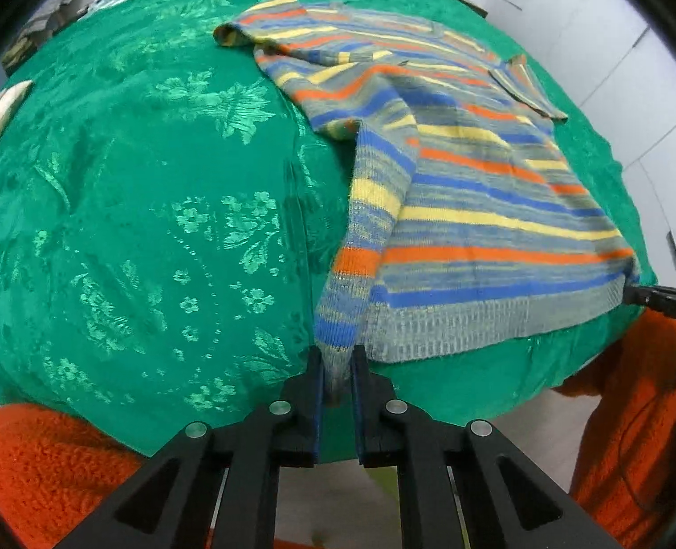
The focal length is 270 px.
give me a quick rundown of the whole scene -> A striped knitted top is spread out on a shiny green cloth with a floral pattern. Black gripper jaws are at the end of one sleeve, and another dark tool is at the right edge by the hem. There's fuzzy orange fabric in the lower corners and a pale floor beyond the cloth.
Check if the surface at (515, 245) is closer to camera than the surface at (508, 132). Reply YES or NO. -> YES
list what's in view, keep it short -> Striped knit top, green floral cloth, black gripper jaws, orange fabric, pale floor
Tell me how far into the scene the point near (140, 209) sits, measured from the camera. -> 136 millimetres.
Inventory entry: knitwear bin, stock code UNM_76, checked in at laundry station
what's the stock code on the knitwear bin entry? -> The stock code is UNM_76.
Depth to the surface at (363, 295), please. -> 120 millimetres.
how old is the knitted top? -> Can't tell its age from a photo
